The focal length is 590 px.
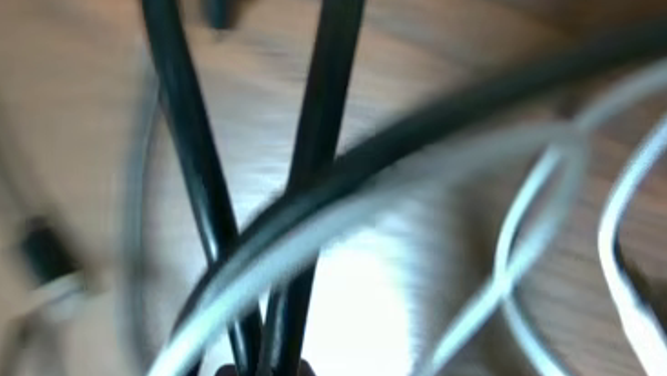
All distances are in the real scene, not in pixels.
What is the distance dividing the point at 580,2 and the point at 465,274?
0.07 meters

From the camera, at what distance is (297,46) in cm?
14.8

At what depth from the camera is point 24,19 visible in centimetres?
17.1

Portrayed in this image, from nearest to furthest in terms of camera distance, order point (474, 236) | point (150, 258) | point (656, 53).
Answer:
point (656, 53)
point (474, 236)
point (150, 258)

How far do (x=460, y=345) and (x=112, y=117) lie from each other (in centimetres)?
11.6

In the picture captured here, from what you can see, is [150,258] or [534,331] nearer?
[534,331]

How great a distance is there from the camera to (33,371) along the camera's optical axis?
0.21 metres

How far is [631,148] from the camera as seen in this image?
13.3cm

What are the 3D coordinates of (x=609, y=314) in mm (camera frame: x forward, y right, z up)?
(143, 62, -29)

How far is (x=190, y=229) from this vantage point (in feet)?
0.56

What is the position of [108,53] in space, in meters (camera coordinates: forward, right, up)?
(0.165, -0.065, 0.039)

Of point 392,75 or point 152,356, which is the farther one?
point 152,356

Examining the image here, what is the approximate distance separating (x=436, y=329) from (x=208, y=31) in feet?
0.32

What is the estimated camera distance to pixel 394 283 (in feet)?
0.51

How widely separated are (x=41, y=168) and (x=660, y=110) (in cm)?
17.1

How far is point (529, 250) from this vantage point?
144 mm

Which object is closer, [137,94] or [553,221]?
[553,221]

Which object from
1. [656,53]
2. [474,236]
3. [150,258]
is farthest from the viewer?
[150,258]

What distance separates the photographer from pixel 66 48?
0.554ft

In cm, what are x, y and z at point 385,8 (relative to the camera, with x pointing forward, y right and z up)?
(14.0, 1.1, 4.1)

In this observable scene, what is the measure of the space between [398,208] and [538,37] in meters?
0.05

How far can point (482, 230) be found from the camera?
0.15m

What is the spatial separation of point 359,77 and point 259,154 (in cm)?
3.4
